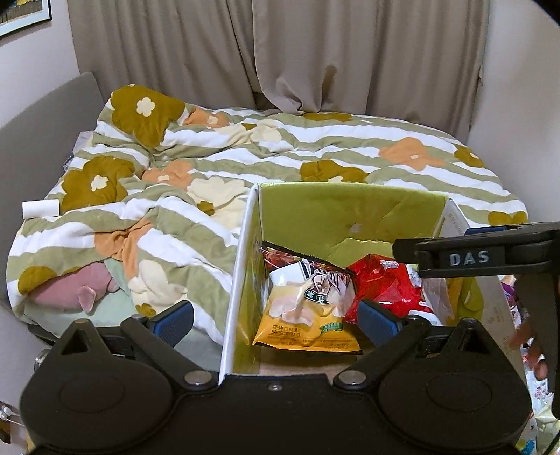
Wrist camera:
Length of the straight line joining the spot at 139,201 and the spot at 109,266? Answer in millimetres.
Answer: Straight line: 195 mm.
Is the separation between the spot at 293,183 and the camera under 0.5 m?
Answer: yes
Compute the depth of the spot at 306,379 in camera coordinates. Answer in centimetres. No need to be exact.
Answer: 6 cm from the camera.
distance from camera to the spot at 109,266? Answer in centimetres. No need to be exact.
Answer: The depth is 55 cm.
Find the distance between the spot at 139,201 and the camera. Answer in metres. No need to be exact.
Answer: 0.64 m from the camera.
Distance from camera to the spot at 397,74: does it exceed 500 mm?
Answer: yes
